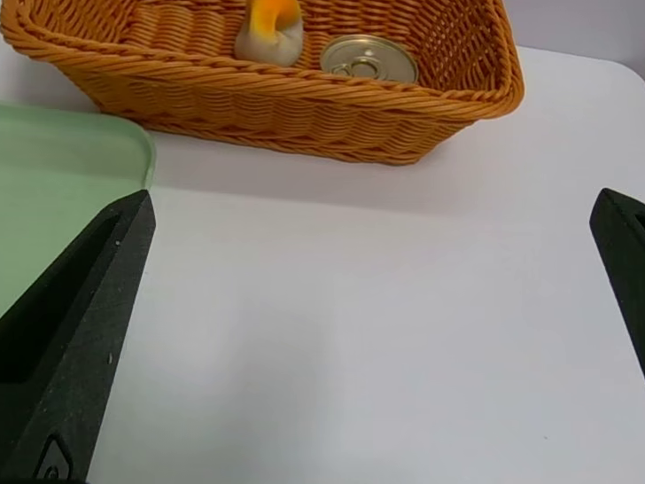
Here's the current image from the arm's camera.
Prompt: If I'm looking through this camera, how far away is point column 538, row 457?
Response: 29.7 centimeters or so.

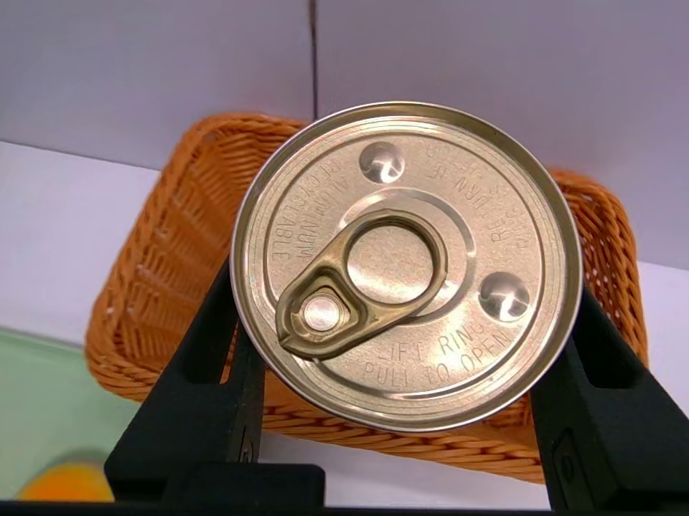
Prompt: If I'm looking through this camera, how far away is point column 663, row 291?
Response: 37.4 centimeters or so.

